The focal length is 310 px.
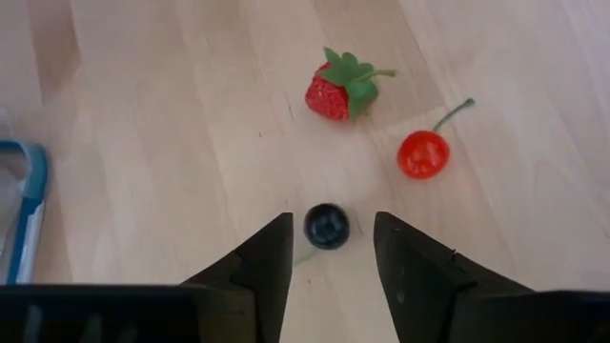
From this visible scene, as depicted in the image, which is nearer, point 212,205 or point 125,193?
point 212,205

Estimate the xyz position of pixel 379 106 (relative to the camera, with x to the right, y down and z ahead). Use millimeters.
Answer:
(40, -38, 171)

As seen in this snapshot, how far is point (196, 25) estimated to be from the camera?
0.215 meters

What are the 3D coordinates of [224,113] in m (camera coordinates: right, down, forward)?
(-0.054, -0.039, 0.200)

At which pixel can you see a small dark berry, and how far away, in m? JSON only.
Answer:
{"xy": [327, 226], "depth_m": 0.154}

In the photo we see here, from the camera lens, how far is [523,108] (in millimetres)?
150

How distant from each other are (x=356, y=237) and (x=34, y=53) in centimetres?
31.0

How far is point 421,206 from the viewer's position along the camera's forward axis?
0.522 ft

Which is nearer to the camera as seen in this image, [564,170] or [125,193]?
[564,170]

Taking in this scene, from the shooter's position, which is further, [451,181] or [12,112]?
[12,112]

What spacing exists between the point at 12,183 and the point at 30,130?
55 mm

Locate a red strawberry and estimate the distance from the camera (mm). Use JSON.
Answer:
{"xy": [337, 90], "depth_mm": 155}

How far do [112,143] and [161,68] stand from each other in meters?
0.066

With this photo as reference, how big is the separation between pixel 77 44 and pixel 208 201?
0.183 metres

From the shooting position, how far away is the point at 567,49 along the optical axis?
5.81 inches

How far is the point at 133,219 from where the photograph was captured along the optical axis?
21.2 centimetres

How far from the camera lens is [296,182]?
0.592 feet

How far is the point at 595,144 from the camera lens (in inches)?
5.52

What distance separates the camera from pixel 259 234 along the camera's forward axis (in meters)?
0.086

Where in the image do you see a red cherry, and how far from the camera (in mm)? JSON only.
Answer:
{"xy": [423, 155], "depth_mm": 145}
